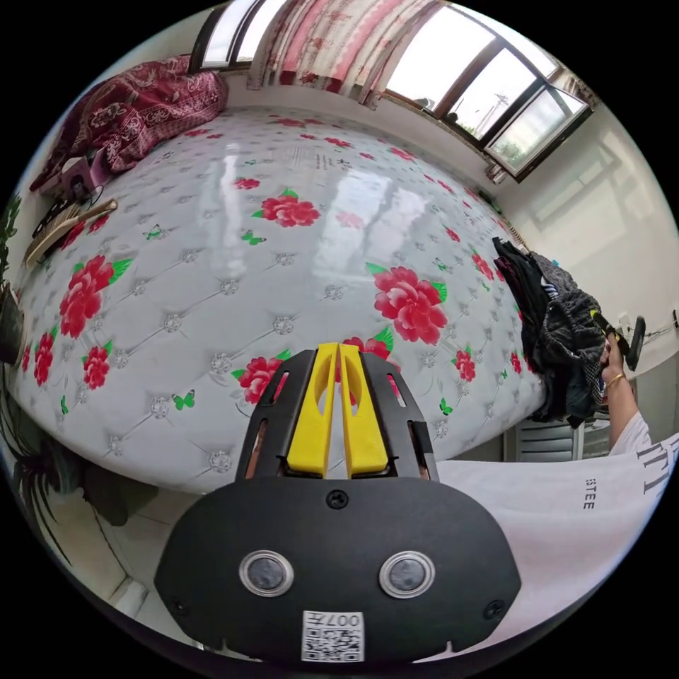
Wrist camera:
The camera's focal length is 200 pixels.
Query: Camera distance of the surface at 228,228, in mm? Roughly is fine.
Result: Around 381mm
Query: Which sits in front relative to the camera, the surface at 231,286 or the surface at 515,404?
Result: The surface at 231,286
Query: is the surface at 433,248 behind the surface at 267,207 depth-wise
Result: Yes
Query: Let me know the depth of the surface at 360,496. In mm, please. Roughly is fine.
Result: Around 48mm
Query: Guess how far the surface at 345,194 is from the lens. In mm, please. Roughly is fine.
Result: Around 562mm
